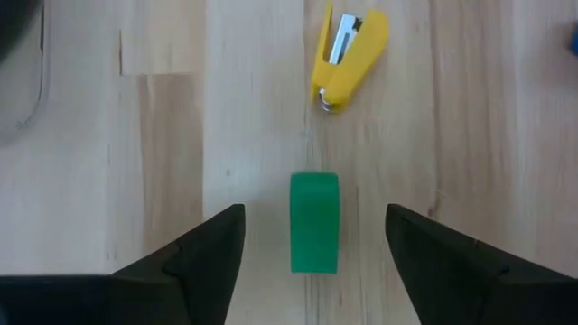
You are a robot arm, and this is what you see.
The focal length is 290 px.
Could you estimate how far the yellow stapler near (349, 54) is from the camera? Roughly is fine.
Depth: 4 inches.

do i go right to grab the yellow stapler near (349, 54)? Write 1 for yes and 0 for no.
1

Which direction, up or down in its own view, must the hand go to point right at the yellow stapler near (349, 54)?
Up.

